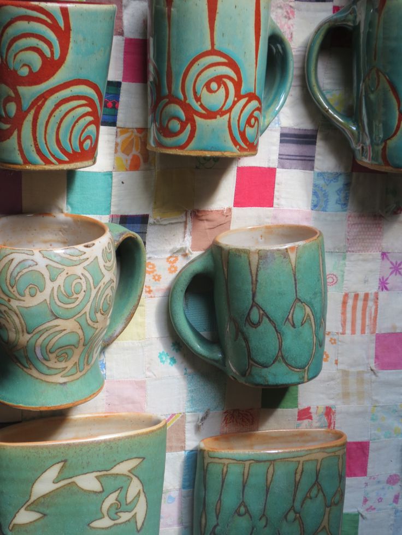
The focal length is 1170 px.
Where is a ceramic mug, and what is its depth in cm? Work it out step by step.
Pixel: (261, 304)
Opposite edges: (260, 386), (264, 226)
Span in the image = sqrt((264 - 260)^2 + (386 - 226)^2) = 160 px
Actual span: about 10.5 cm
Distance from the camera = focal length * actual span / span in the image = 1170 * 10.5 / 160 = 76.8 cm
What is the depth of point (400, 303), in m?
0.851
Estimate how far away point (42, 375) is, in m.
0.722
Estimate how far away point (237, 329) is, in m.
0.770
